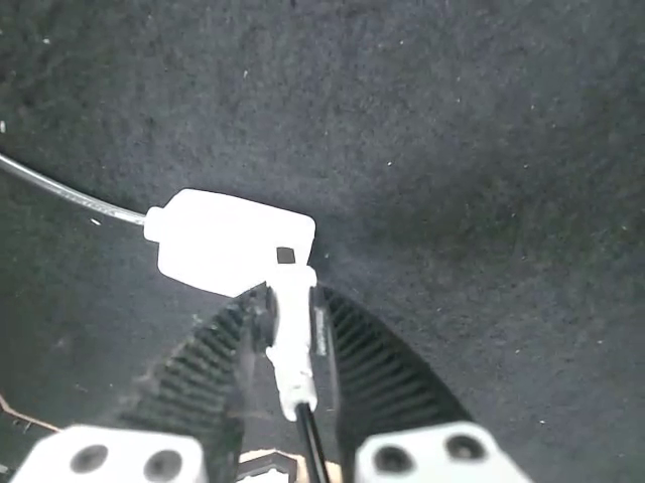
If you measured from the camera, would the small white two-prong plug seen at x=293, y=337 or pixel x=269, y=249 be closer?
The small white two-prong plug seen at x=293, y=337.
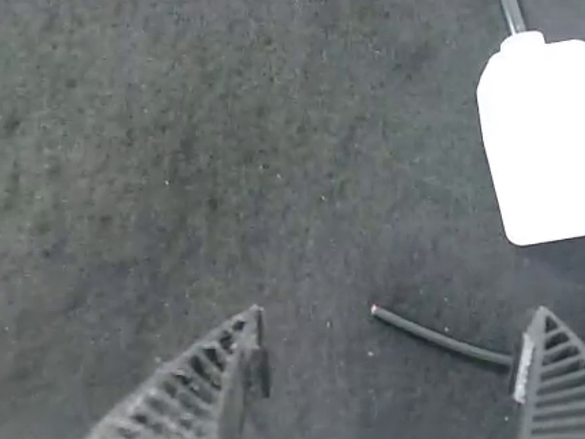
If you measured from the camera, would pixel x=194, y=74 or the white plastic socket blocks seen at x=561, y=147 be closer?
The white plastic socket blocks seen at x=561, y=147.
